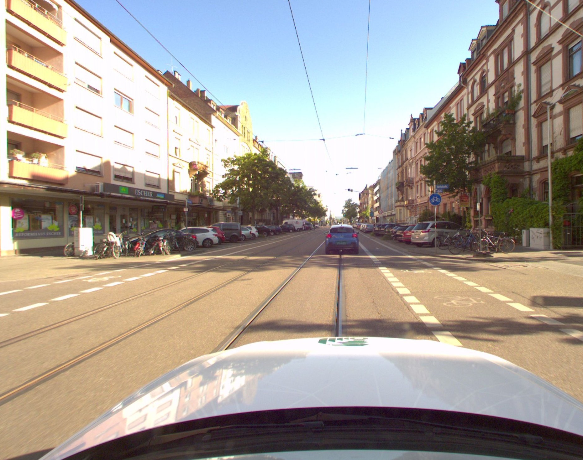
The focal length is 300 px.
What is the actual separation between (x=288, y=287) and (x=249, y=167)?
2612 centimetres

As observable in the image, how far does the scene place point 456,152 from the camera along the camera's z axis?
21713mm

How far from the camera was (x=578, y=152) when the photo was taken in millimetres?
13352

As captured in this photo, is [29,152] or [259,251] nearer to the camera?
[259,251]

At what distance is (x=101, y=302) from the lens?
22.8 ft

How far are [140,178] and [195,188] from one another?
10463 mm

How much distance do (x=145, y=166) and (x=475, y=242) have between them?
27.4 meters

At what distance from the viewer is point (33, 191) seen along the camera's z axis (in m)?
18.7

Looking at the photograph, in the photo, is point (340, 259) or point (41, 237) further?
point (41, 237)

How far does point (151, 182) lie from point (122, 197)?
7476 millimetres

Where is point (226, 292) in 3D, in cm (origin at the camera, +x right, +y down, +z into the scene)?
(-140, 140, 725)

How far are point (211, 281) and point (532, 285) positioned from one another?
326 inches

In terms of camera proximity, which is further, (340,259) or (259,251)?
(259,251)

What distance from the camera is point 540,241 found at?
535 inches

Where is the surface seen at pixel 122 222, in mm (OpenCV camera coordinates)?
(-13003, -632, 26515)

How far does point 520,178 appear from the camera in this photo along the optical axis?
18209mm

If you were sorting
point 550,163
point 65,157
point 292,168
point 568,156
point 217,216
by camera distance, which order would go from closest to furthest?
1. point 550,163
2. point 568,156
3. point 65,157
4. point 292,168
5. point 217,216

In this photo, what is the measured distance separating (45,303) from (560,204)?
18.8 m

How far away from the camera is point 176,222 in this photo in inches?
1417

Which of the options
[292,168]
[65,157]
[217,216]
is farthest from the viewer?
[217,216]

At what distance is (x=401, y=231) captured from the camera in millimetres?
22814

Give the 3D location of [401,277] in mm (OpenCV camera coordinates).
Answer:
(3119, 1312, 8183)

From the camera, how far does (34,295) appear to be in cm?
811
